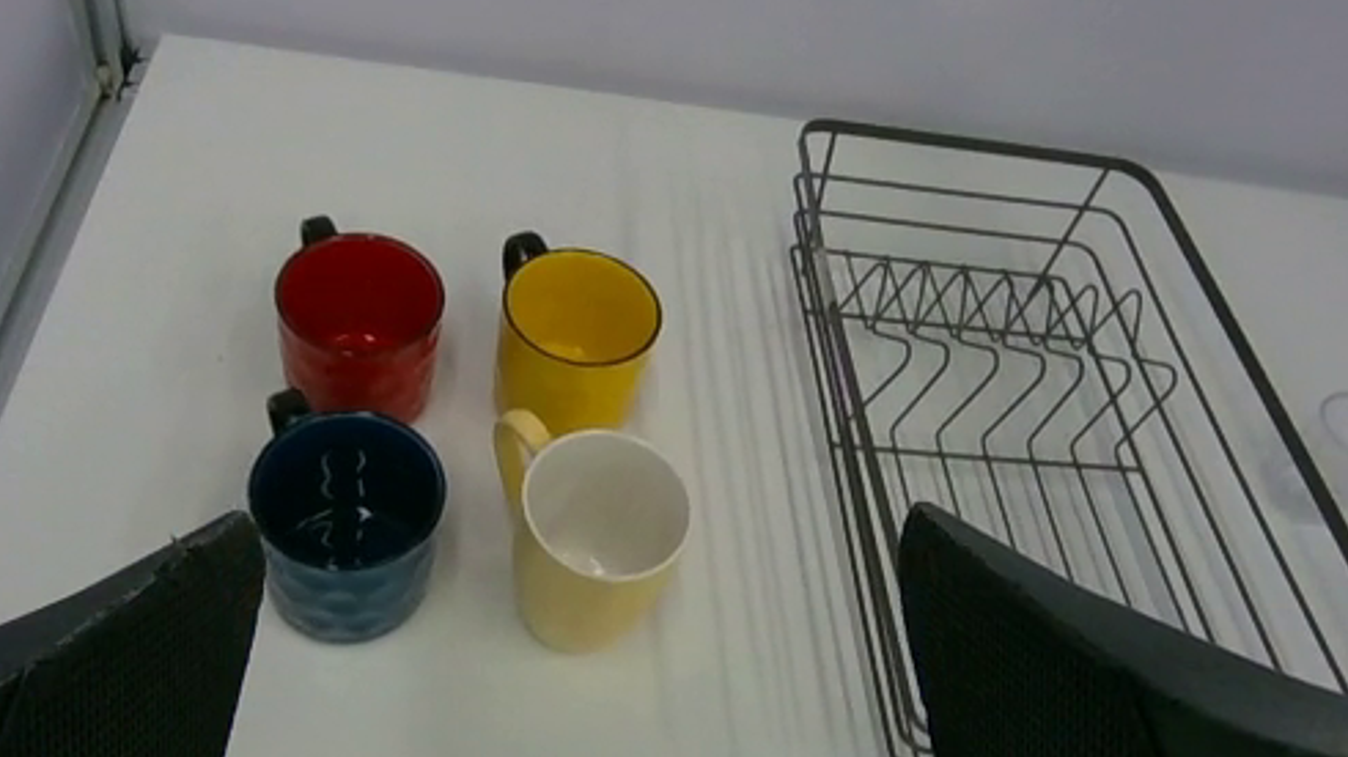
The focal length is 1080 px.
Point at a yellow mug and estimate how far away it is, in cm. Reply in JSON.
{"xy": [597, 497], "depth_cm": 54.5}
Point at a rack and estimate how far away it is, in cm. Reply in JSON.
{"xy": [1036, 363], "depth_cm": 73.9}
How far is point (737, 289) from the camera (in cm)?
74.1
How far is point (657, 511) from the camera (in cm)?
52.7
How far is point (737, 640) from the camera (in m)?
0.57
